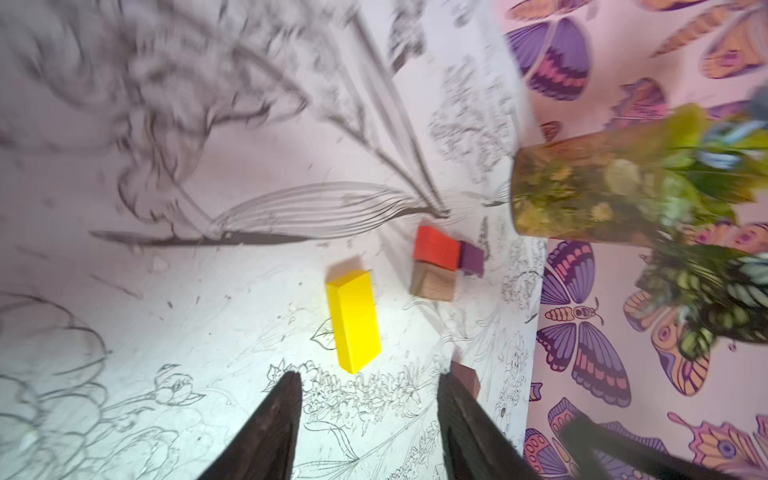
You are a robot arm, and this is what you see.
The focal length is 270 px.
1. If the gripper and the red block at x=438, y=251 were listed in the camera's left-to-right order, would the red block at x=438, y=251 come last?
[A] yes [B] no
[A] yes
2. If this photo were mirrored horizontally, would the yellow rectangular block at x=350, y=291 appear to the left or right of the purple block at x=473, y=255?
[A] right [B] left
[A] right
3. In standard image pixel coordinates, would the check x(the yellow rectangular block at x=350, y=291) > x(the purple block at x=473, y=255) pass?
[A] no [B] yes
[A] no
